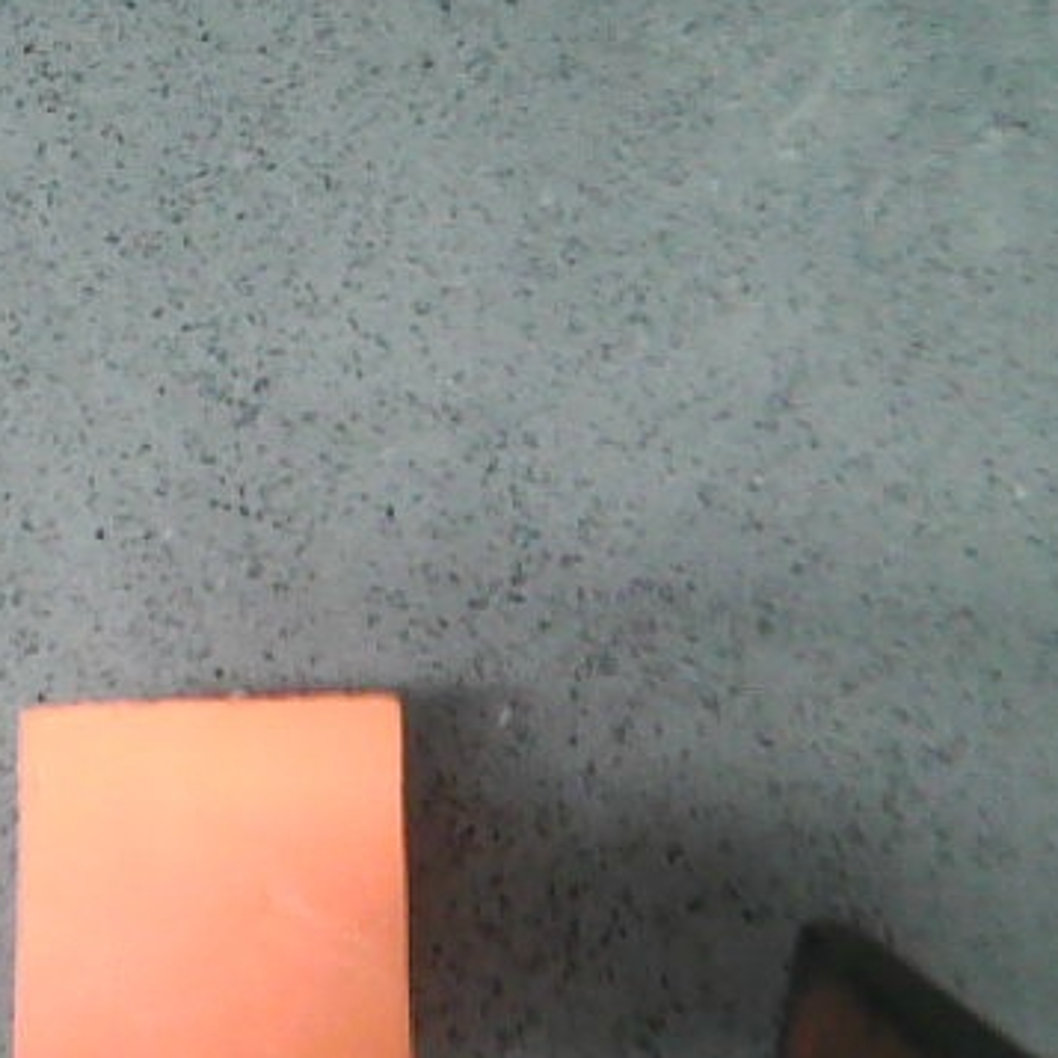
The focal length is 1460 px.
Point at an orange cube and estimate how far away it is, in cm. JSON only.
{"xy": [214, 852], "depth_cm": 22.1}
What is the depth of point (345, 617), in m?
0.298
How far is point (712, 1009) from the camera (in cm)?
27.8
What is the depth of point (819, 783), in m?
0.293
